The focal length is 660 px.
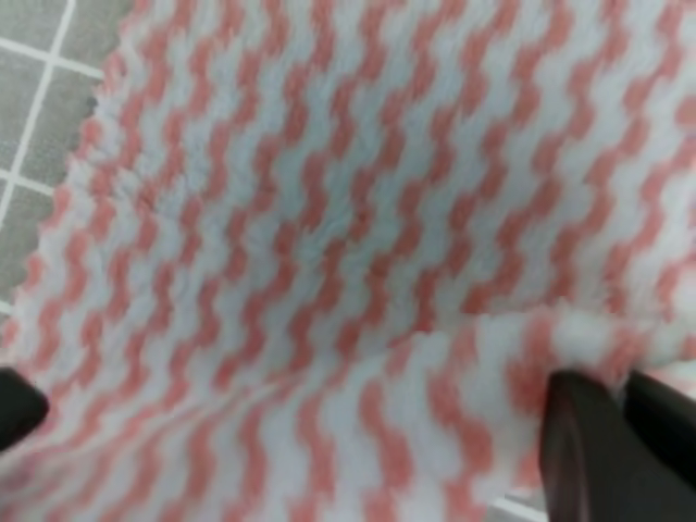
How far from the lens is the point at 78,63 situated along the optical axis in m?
0.207

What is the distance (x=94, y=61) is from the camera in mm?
206

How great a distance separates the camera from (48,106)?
0.683 ft

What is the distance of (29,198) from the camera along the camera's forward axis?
0.685ft

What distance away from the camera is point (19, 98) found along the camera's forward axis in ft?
0.687

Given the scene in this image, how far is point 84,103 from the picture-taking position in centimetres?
20.6

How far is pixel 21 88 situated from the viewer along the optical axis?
0.687 feet

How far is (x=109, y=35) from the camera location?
20.5cm

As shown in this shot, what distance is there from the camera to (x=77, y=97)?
0.207m

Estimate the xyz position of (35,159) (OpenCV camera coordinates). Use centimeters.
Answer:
(-9.4, -3.8, 20.9)
